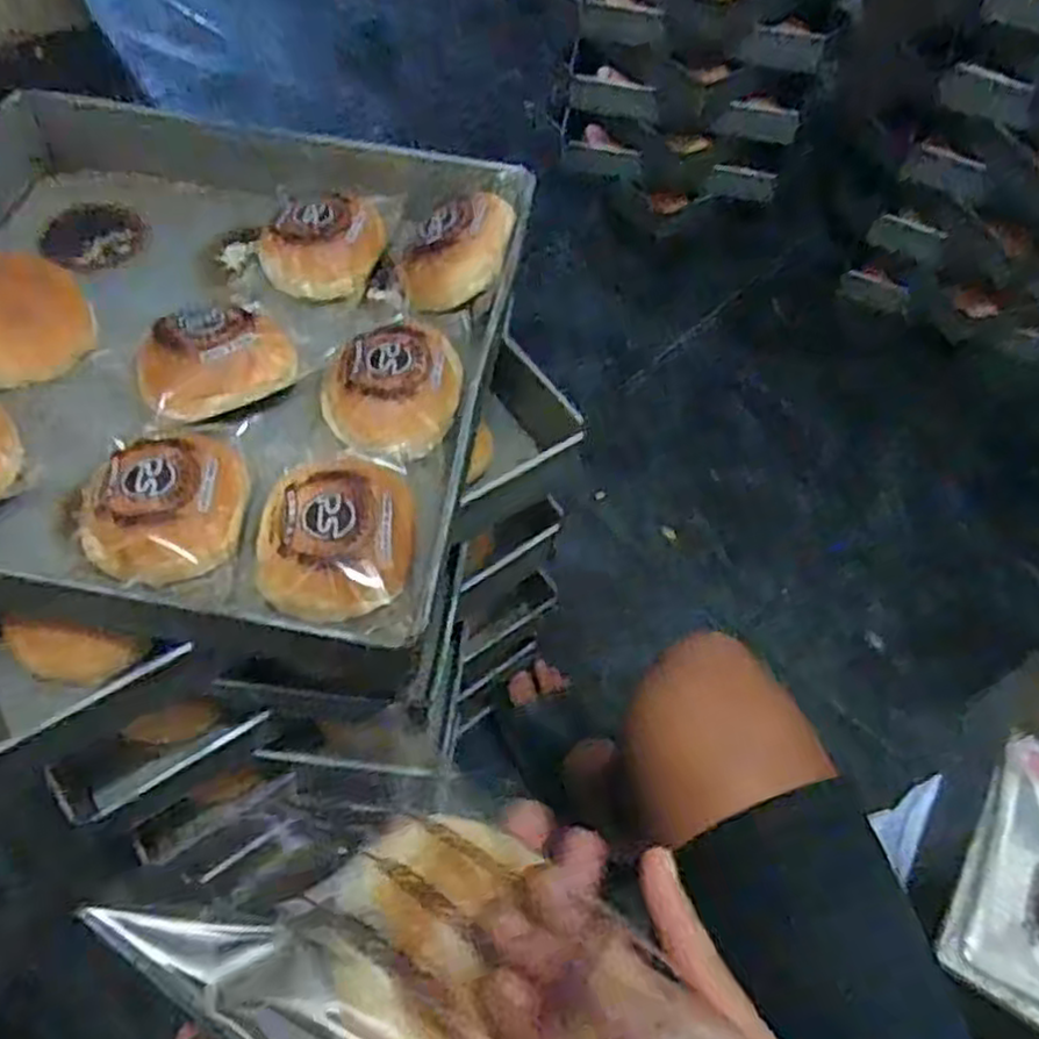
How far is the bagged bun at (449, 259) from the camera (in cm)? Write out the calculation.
Edge pixels: (493, 192), (421, 312)
Physical size ≈ 10.2 cm
Apparent size = √((493 − 421)² + (312 − 192)²) = 140 px
Focal length ≈ 830 px
Depth = focal length × physical size / apparent size = 830 × 10.2 / 140 = 60.5 cm
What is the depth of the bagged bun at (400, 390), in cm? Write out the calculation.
Edge pixels: (320, 390), (461, 390)
Physical size ≈ 9.2 cm
Apparent size = 461 − 320 = 141 px
Depth = focal length × physical size / apparent size = 830 × 9.2 / 141 = 54.2 cm
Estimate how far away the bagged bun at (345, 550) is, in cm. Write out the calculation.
Edge pixels: (337, 458), (337, 623)
Physical size ≈ 9.4 cm
Apparent size = 623 − 458 = 165 px
Depth = focal length × physical size / apparent size = 830 × 9.4 / 165 = 47.3 cm
